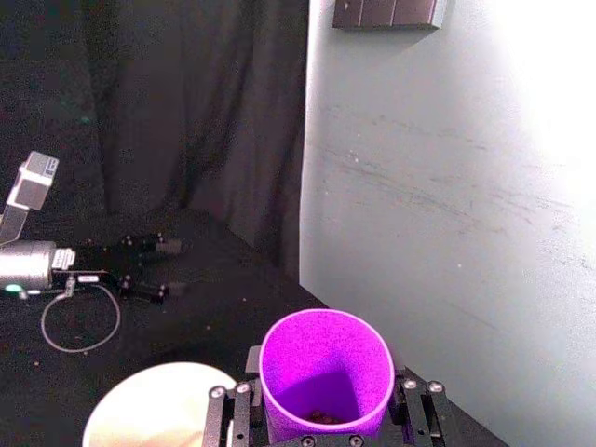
<question>Next, the distance between the surface at x=430, y=270 and the surface at x=39, y=21.</question>
<answer>~0.910 meters</answer>
<question>Next, the distance between the surface at x=434, y=377 and the surface at x=135, y=113.</question>
<answer>~0.913 meters</answer>
<question>Next, the distance between the surface at x=277, y=335 and the surface at x=315, y=204.</question>
<answer>~0.921 meters</answer>
<question>What distance separates the surface at x=61, y=373 from the camera?</question>
<answer>~0.434 meters</answer>
<question>What's the range from the camera to the surface at x=135, y=113?</question>
<answer>~0.816 meters</answer>
